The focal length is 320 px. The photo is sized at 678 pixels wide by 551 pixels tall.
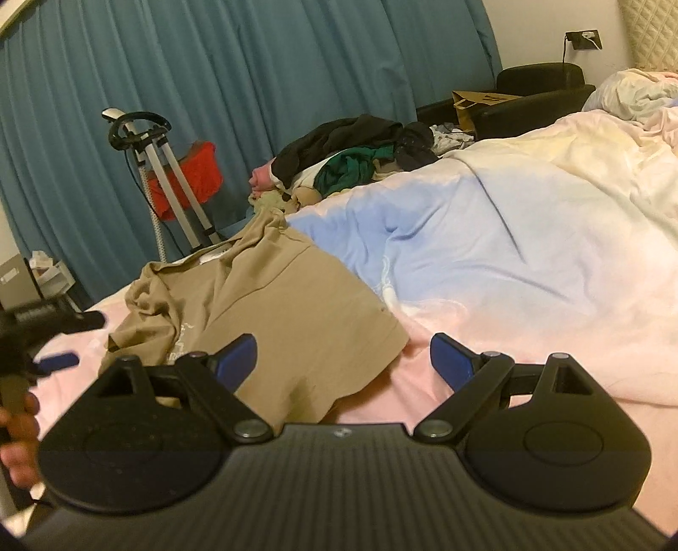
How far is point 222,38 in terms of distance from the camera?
105.2cm

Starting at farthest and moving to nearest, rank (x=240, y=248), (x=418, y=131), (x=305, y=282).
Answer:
(x=418, y=131) > (x=240, y=248) > (x=305, y=282)

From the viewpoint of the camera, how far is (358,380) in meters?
0.184

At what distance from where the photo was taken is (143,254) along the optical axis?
4.472 ft

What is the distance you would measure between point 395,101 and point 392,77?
0.388 ft

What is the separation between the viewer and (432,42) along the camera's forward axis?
1189 millimetres

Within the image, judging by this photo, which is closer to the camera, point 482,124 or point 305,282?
point 305,282

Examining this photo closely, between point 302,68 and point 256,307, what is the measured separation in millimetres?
1291

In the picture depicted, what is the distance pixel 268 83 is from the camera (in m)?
1.183

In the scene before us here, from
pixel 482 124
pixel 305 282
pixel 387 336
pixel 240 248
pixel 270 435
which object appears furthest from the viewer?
pixel 482 124

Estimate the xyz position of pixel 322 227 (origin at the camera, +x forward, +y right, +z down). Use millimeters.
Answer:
(397, -30, -52)

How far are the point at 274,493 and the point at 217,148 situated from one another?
1.456 metres

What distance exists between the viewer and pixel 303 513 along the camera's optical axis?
3.9 centimetres

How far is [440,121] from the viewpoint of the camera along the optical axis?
4.327ft

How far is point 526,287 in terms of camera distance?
0.686 ft

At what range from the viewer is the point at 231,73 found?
114.3cm

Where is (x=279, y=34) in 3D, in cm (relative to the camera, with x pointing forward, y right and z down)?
(108.3, -29.2, -103.0)

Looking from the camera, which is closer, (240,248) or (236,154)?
(240,248)

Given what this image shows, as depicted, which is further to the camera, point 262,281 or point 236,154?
point 236,154

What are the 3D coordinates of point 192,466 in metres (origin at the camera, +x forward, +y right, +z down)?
(0.044, -0.028, 0.036)

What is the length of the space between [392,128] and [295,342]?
989mm

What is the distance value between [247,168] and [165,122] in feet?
1.468

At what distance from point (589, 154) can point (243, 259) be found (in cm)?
47.2
